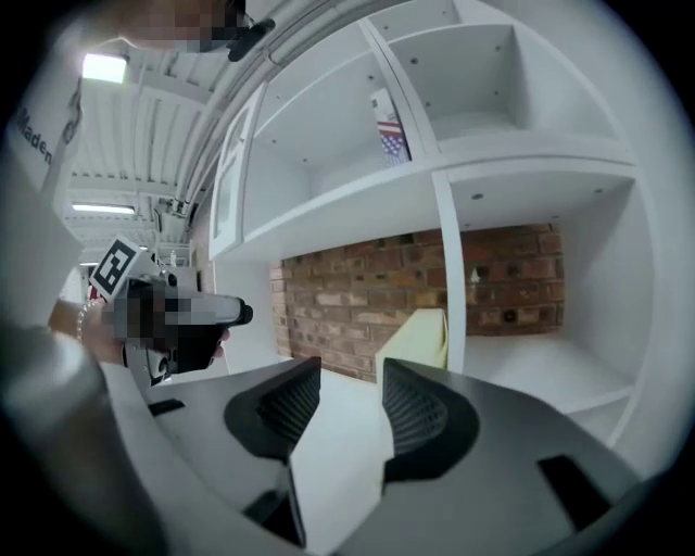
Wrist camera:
1. For this image, determine the depth of the divider at x=455, y=316.
1. 83 millimeters 2. 139 millimeters
2.
2. Estimate the camera's range to the spot at pixel x=466, y=191.
1. 234 millimeters 2. 378 millimeters 3. 145 millimeters
3.
3. is the flag-print box at x=390, y=130 more distant from the lens than the spot at pixel x=453, y=203
1. No 2. Yes
2.
4. Report the depth value at the spot at pixel x=222, y=159.
1. 329 millimeters 2. 231 millimeters 3. 469 millimeters
3.
